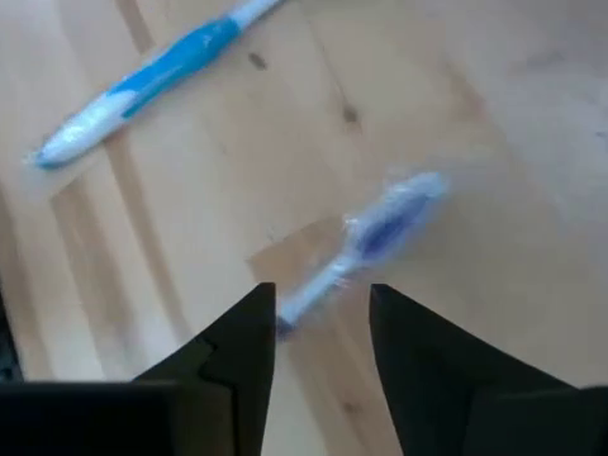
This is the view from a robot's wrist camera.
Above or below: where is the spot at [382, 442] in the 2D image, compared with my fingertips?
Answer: below
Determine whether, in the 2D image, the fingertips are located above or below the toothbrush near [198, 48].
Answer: below
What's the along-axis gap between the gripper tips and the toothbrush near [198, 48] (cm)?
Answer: 6.8 centimetres
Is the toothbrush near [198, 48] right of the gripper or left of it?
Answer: left
